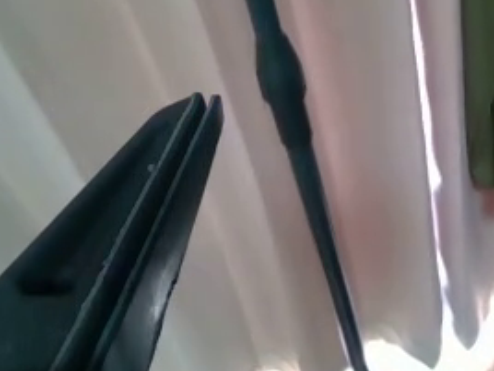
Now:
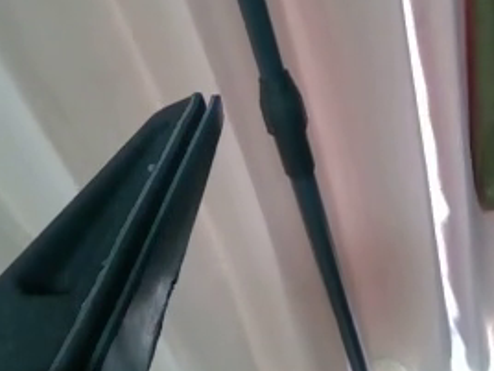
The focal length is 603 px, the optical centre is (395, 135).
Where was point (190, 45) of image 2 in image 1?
[183, 4]
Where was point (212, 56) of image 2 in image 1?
[206, 16]
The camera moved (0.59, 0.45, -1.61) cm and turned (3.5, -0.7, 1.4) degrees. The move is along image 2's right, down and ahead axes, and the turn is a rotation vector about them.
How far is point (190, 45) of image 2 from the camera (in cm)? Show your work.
In image 1: (183, 4)
Lens distortion: small
Without the rotation = (183, 4) rotated by (-3.5, 0.7, -1.4) degrees = (191, 48)
Shift in y = 48 − 45 = 3 px, too small to triangulate
Depth ≈ 54.0 cm
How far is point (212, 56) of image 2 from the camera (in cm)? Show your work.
In image 1: (206, 16)
Lens distortion: small
Without the rotation = (206, 16) rotated by (-3.5, 0.7, -1.4) degrees = (214, 59)
Shift in y = 59 − 56 = 3 px, too small to triangulate
Depth ≈ 55.5 cm
